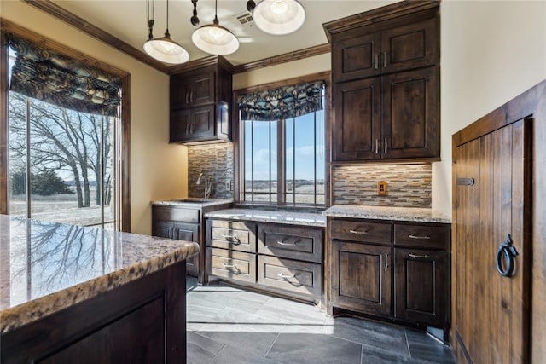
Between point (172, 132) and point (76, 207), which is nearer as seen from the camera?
point (76, 207)

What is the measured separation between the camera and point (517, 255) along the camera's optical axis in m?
1.00

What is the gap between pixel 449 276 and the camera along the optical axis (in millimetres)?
1910

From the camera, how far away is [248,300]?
8.57 feet

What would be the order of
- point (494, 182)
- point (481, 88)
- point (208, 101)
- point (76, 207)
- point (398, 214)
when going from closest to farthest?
1. point (494, 182)
2. point (481, 88)
3. point (398, 214)
4. point (76, 207)
5. point (208, 101)

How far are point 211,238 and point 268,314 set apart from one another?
1.10 meters

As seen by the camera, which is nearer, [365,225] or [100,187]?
[365,225]

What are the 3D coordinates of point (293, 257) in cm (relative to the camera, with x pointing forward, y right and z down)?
(251, 21, 76)

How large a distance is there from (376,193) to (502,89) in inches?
65.3

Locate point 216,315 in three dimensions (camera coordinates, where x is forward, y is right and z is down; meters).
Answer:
(2.31, -0.53, 1.24)

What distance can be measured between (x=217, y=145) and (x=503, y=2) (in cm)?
318

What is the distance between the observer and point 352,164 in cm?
253

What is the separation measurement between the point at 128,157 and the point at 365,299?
3.00 meters

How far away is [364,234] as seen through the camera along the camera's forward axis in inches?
85.3

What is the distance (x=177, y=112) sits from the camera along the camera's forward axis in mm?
3539

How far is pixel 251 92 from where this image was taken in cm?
342

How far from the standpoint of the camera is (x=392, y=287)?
6.81ft

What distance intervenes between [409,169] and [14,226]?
3014 mm

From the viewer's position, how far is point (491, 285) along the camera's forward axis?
1225 mm

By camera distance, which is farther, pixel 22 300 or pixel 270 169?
pixel 270 169

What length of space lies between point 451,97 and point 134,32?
314 cm

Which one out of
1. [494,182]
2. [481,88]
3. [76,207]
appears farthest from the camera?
[76,207]

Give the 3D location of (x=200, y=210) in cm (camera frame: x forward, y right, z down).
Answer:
(299, -87, 34)
